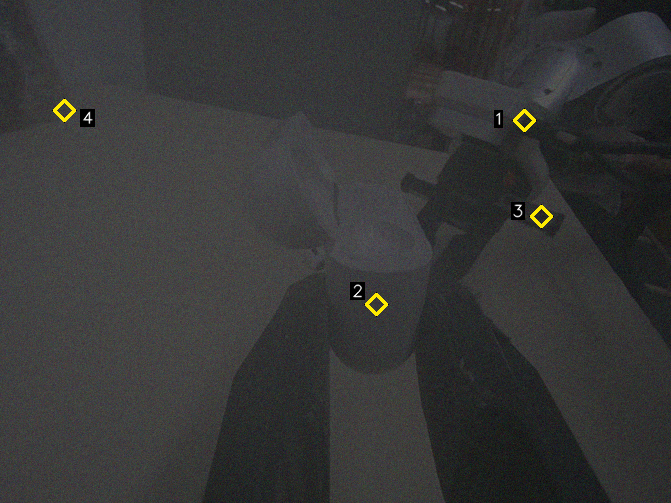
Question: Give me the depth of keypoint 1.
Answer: I'd estimate 195 millimeters.

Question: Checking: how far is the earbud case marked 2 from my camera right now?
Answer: Its depth is about 74 millimeters.

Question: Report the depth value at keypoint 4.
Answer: The camera is 531 millimeters from keypoint 4.

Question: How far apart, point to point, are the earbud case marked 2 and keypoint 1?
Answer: I'd say 163 millimeters.

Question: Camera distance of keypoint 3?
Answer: Looks like 240 millimeters.

